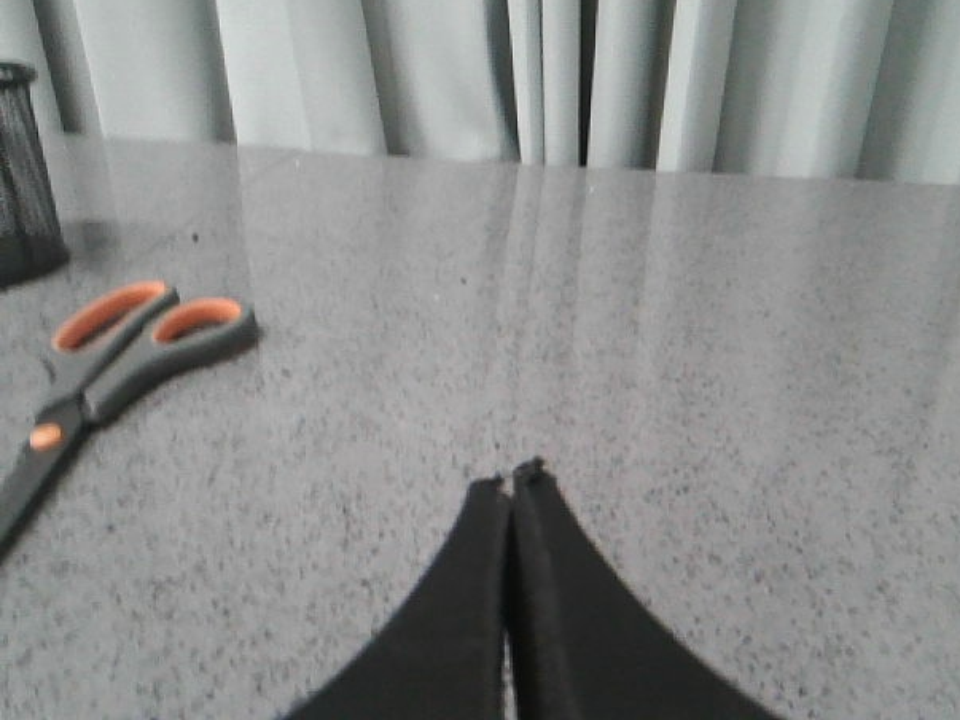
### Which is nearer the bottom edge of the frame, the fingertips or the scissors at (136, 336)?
The fingertips

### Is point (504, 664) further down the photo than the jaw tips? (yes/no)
Yes

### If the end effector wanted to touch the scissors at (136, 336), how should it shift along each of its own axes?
6.2 inches left, 2.0 inches down, 8.3 inches forward

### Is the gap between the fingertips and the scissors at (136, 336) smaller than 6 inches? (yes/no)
No

